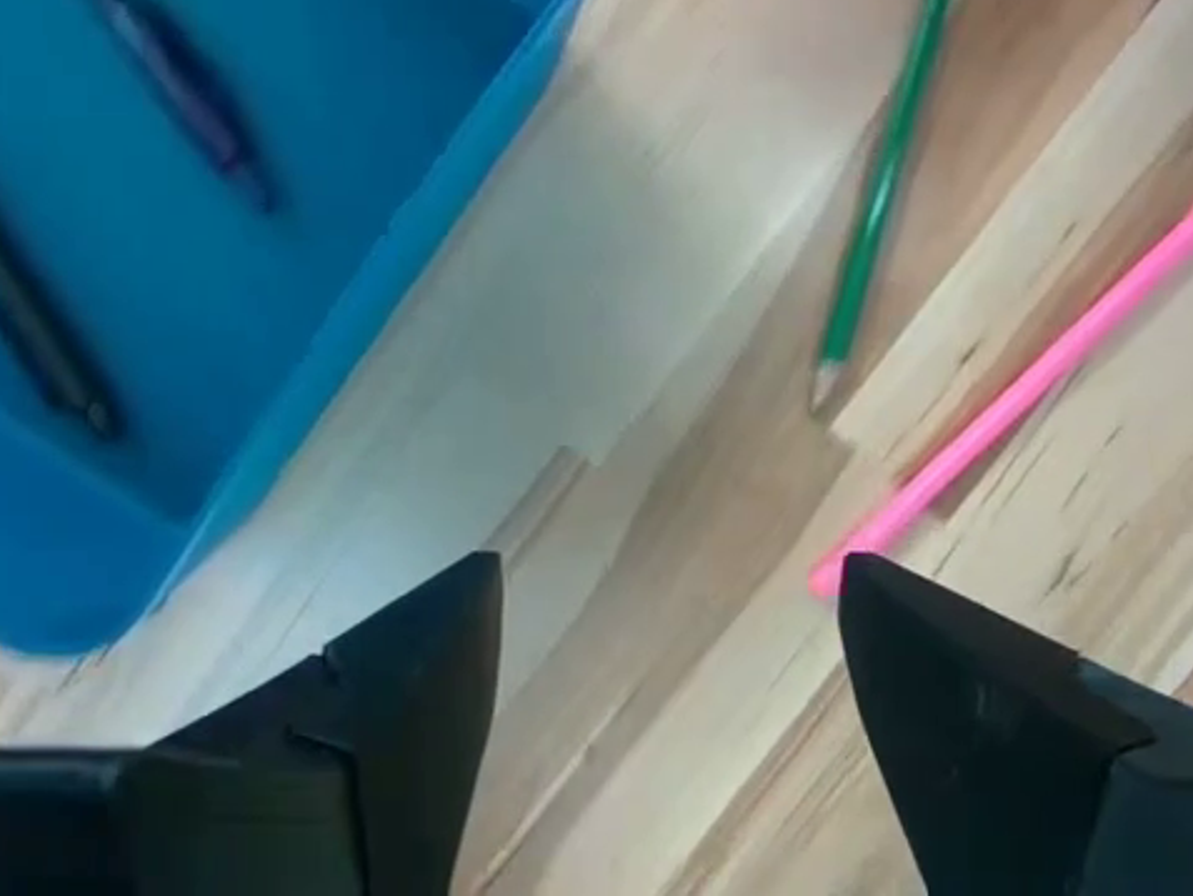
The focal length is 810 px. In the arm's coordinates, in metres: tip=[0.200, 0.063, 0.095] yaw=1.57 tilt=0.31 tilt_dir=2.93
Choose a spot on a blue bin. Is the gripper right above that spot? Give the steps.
Blue bin: pixel (83, 271)
Spot straight below the gripper: (624, 504)
Error right in the image ≈ -0.139 m
Error up in the image ≈ 0.061 m
Image right, in the arm's axes = (cos(yaw), sin(yaw)) = (cos(1.57), sin(1.57)) = (0.001, 1.000)
Image up, in the arm's axes = (-sin(yaw), cos(yaw)) = (-1.000, 0.001)
Move = error right × image right + error up × image up = -0.139 × (0.001, 1.000) + 0.061 × (-1.000, 0.001) = (-0.061, -0.139) m
Goal = tip + move = (0.200, 0.063) + (-0.061, -0.139) = (0.139, -0.076) m
Distance to move = √((-0.061)² + (-0.139)²) = 0.152 m
Lined up (within 0.02 m)? 0.152 ≥ 0.02, so no
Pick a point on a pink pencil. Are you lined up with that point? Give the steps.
Pink pencil: pixel (1046, 359)
Spot straight below the gripper: (624, 504)
Error right in the image ≈ 0.118 m
Error up in the image ≈ 0.040 m
Image right, in the arm's axes = (cos(yaw), sin(yaw)) = (cos(1.57), sin(1.57)) = (0.001, 1.000)
Image up, in the arm's axes = (-sin(yaw), cos(yaw)) = (-1.000, 0.001)
Move = error right × image right + error up × image up = 0.118 × (0.001, 1.000) + 0.040 × (-1.000, 0.001) = (-0.040, 0.118) m
Goal = tip + move = (0.200, 0.063) + (-0.040, 0.118) = (0.160, 0.181) m
Distance to move = √((-0.040)² + 0.118²) = 0.125 m
Lined up (within 0.02 m)? 0.125 ≥ 0.02, so no
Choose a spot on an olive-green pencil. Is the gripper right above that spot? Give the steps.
Olive-green pencil: pixel (879, 208)
Spot straight below the gripper: (624, 504)
Error right in the image ≈ 0.069 m
Error up in the image ≈ 0.080 m
Image right, in the arm's axes = (cos(yaw), sin(yaw)) = (cos(1.57), sin(1.57)) = (0.001, 1.000)
Image up, in the arm's axes = (-sin(yaw), cos(yaw)) = (-1.000, 0.001)
Move = error right × image right + error up × image up = 0.069 × (0.001, 1.000) + 0.080 × (-1.000, 0.001) = (-0.080, 0.069) m
Goal = tip + move = (0.200, 0.063) + (-0.080, 0.069) = (0.120, 0.132) m
Distance to move = √((-0.080)² + 0.069²) = 0.106 m
Lined up (within 0.02 m)? 0.106 ≥ 0.02, so no
